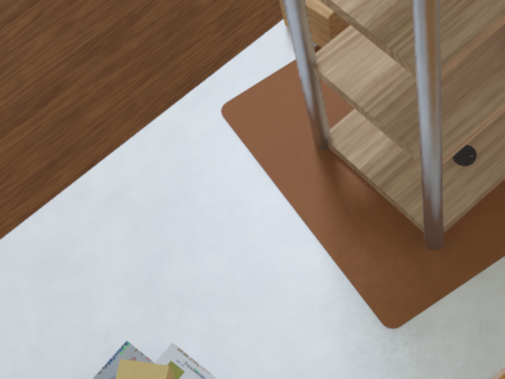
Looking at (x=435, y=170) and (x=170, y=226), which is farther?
(x=170, y=226)

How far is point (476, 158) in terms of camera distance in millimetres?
1192

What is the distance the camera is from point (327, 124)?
1208mm

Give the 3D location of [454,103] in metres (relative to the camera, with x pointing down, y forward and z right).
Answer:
(-0.084, 1.055, 0.199)

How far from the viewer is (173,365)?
1.123 m

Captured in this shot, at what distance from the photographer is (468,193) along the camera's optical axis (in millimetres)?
1174

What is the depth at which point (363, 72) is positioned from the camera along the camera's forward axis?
1.091 meters

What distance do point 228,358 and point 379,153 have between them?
0.943ft

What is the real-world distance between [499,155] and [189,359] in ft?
1.343

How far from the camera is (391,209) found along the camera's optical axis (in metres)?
1.195

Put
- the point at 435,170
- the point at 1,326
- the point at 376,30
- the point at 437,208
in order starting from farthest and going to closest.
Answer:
the point at 1,326 → the point at 437,208 → the point at 435,170 → the point at 376,30

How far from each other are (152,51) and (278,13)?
25.8 centimetres

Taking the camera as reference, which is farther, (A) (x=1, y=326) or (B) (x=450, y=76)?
(A) (x=1, y=326)

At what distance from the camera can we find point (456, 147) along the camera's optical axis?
1.035 meters

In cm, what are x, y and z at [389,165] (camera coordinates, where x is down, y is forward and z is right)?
(-2.7, 120.6, 15.4)

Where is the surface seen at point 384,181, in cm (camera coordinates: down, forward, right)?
(-0.9, 119.7, 14.8)

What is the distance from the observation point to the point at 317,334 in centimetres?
114.1

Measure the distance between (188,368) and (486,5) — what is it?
0.479 meters

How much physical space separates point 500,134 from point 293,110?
244mm

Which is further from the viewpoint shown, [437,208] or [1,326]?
[1,326]

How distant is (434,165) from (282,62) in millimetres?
368

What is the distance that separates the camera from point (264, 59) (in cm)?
132.4

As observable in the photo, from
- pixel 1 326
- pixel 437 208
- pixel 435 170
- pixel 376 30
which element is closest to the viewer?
pixel 376 30
